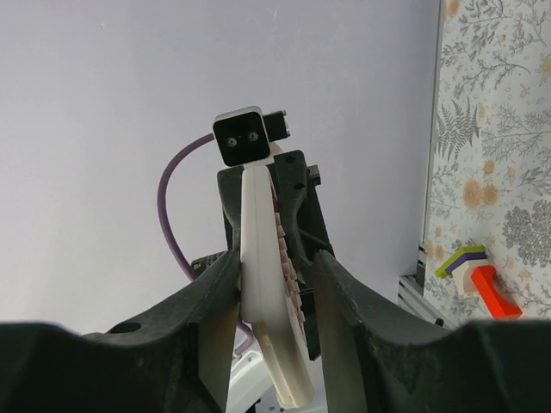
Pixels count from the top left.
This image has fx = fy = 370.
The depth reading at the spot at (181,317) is 81mm.
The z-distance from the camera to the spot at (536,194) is 435mm.
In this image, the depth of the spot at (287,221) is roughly 206mm.
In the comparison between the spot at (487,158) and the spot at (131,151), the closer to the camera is the spot at (487,158).
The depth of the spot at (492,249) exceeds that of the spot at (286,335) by 394mm.
